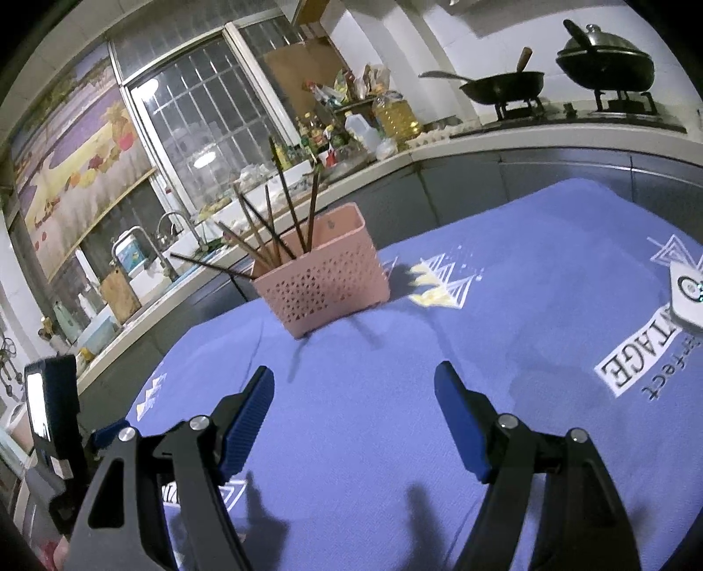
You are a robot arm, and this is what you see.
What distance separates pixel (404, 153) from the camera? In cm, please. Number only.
88.8

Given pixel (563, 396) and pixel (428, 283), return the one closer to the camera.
pixel (563, 396)

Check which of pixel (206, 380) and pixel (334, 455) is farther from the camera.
pixel (206, 380)

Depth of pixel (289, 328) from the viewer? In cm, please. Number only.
36.6

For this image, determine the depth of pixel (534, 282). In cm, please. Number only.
25.1

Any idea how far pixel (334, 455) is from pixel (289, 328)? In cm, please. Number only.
20.2

